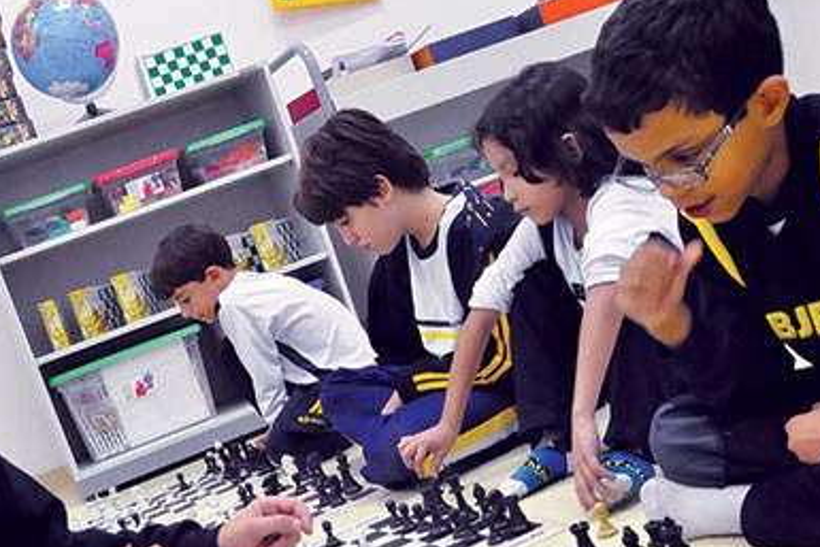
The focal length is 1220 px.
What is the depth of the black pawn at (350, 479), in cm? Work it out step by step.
Edge pixels: (336, 456), (358, 497)
Real size ≈ 9.4 cm
Apparent size = √((358 - 336)² + (497 - 456)²) = 47 px
Distance = focal length · real size / apparent size = 1220 · 9.4 / 47 = 244.0 cm
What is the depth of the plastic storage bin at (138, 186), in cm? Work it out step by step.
Edge pixels: (92, 187), (181, 154)
Real size ≈ 29.9 cm
Apparent size = √((181 - 92)² + (187 - 154)²) = 95 px
Distance = focal length · real size / apparent size = 1220 · 29.9 / 95 = 384.0 cm
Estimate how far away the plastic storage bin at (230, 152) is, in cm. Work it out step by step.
Edge pixels: (184, 167), (266, 138)
Real size ≈ 27.8 cm
Apparent size = √((266 - 184)² + (167 - 138)²) = 87 px
Distance = focal length · real size / apparent size = 1220 · 27.8 / 87 = 389.8 cm
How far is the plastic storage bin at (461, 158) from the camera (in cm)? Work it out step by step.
Edge pixels: (431, 177), (483, 158)
Real size ≈ 17.3 cm
Apparent size = √((483 - 431)² + (177 - 158)²) = 55 px
Distance = focal length · real size / apparent size = 1220 · 17.3 / 55 = 383.7 cm
